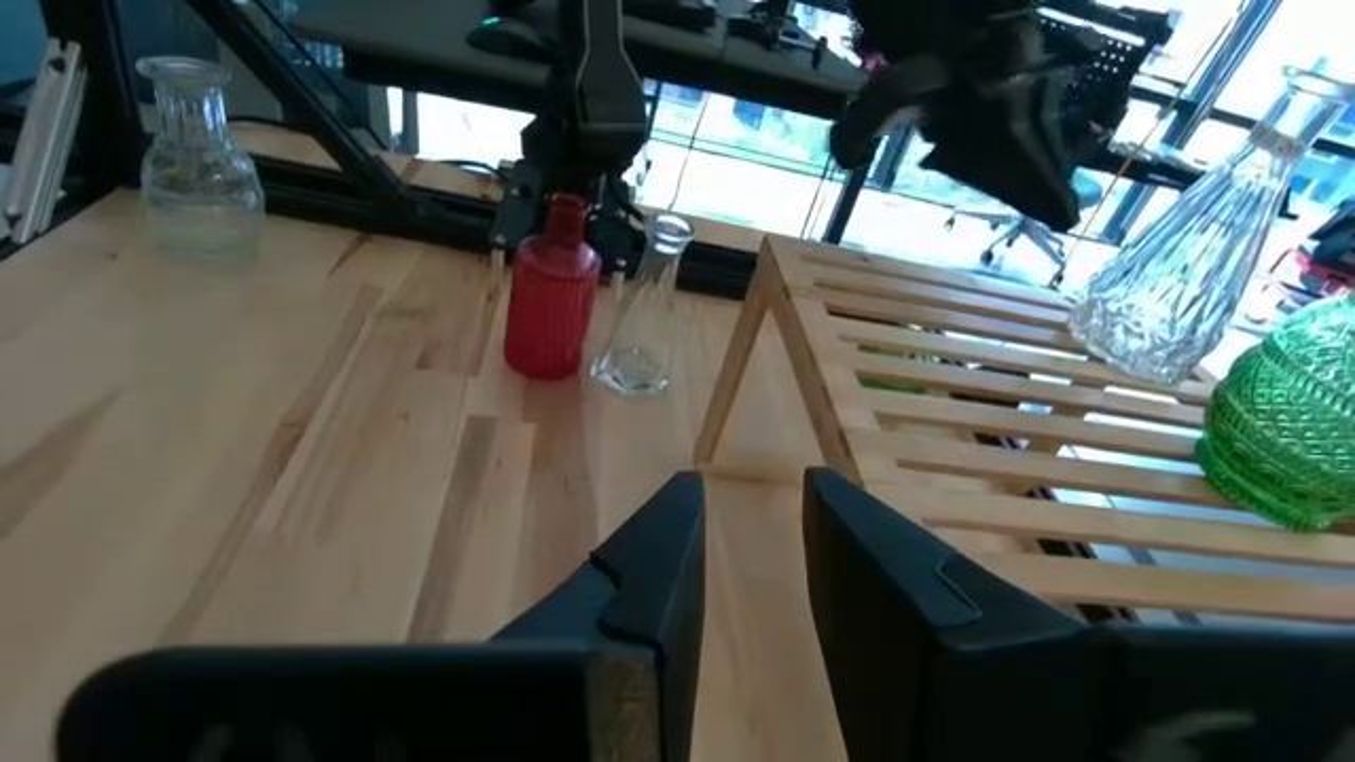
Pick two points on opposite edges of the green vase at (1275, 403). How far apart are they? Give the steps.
Actual span ~ 7.5 cm
Edges: (1275, 331), (1275, 521)
Span in the image = 521 - 331 = 190 px
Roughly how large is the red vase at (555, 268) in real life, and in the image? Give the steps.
Actual span ~ 12.8 cm
Edges: (543, 377), (564, 196)
Span in the image = sqrt((564 - 543)**2 + (377 - 196)**2) = 182 px
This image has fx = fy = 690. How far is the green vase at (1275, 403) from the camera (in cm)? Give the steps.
Distance = focal length * actual span / span in the image = 690 * 7.5 / 190 = 27.2 cm
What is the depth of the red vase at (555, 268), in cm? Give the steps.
Distance = focal length * actual span / span in the image = 690 * 12.8 / 182 = 48.5 cm
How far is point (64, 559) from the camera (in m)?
0.308
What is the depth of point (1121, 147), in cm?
236.8
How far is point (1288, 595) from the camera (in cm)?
23.5
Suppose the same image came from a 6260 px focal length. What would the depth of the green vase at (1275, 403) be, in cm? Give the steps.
Distance = focal length * actual span / span in the image = 6260 * 7.5 / 190 = 247.1 cm
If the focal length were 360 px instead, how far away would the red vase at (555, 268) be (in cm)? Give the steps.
Distance = focal length * actual span / span in the image = 360 * 12.8 / 182 = 25.3 cm
